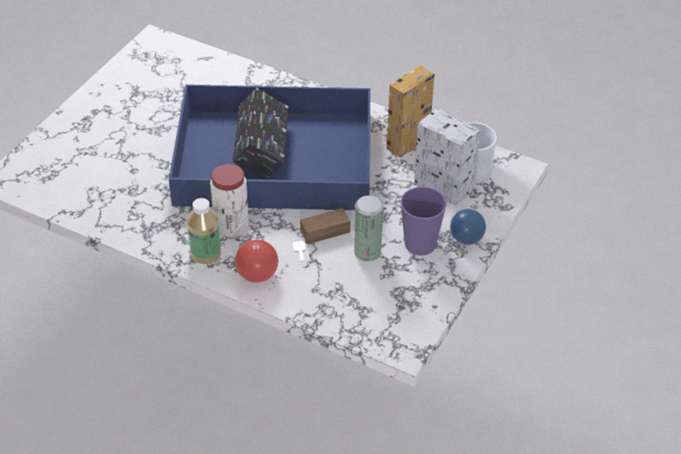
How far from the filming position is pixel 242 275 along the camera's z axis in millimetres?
2348

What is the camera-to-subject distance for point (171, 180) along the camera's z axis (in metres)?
2.471

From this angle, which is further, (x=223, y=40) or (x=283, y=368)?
(x=223, y=40)

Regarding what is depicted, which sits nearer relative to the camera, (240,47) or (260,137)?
(260,137)

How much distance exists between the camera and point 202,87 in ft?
8.790

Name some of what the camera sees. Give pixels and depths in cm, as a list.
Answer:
- ball [467, 226]: 240.3 cm
- box [446, 155]: 245.9 cm

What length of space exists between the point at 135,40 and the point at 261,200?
2.116ft

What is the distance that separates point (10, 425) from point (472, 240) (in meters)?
1.316

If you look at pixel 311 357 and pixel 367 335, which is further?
pixel 311 357

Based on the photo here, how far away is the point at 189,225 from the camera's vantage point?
2.352 meters

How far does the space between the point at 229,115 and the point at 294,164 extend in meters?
0.215

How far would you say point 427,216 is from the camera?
2441mm

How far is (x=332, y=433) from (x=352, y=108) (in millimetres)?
829

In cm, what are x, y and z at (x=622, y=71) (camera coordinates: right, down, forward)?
(91.6, -50.6, 404.1)

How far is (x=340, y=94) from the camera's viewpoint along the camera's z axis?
2684 millimetres

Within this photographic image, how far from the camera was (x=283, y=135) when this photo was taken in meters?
2.590

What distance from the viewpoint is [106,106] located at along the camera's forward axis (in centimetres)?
274.1

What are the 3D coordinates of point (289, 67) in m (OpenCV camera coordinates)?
(-0.165, -0.520, 4.041)
